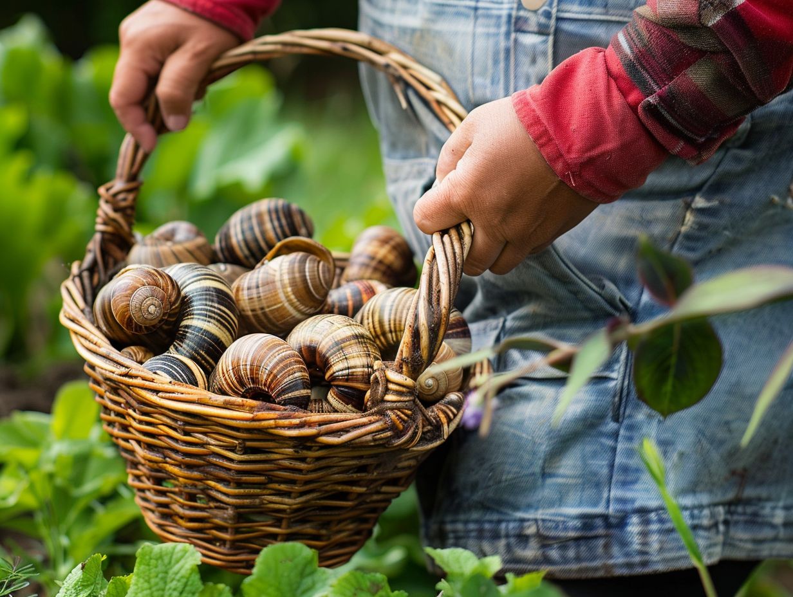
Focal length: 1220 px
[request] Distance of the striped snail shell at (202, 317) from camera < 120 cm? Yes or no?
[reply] yes
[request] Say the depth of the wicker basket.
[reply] about 70.2 cm
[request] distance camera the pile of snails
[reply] about 81.1 cm
